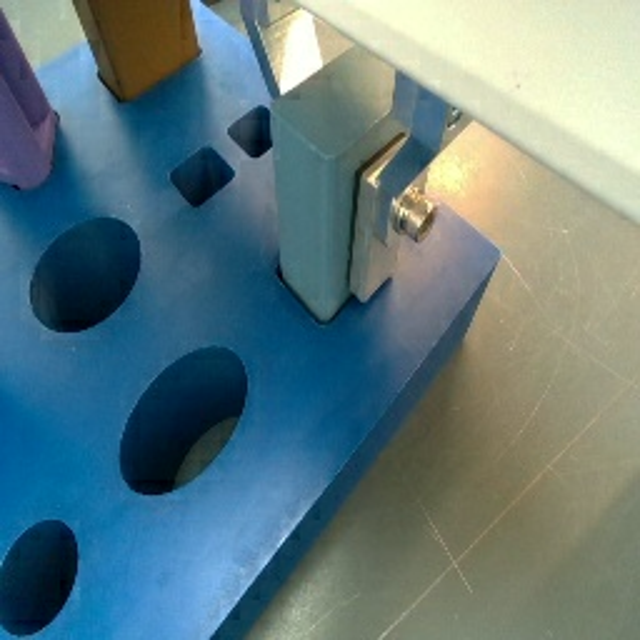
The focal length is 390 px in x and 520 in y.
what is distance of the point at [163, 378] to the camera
Roughly 14.2 cm
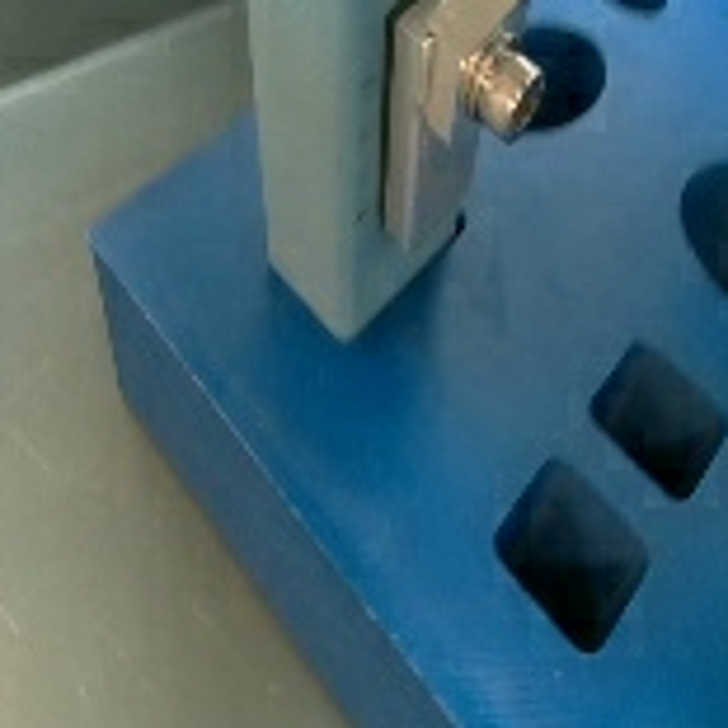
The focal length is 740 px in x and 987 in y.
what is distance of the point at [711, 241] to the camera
Roughly 19.8 cm
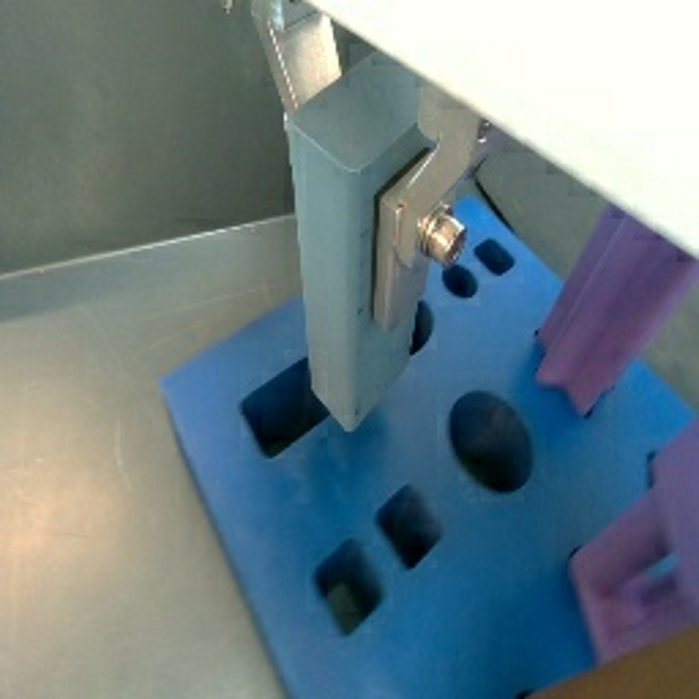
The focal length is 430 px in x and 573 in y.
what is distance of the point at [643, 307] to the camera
Roughly 18.1 cm
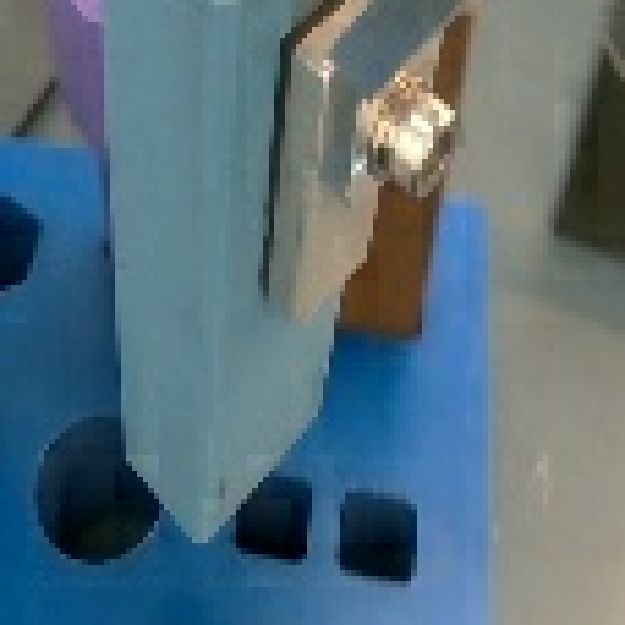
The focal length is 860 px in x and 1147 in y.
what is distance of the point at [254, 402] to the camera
Roughly 17.4 cm
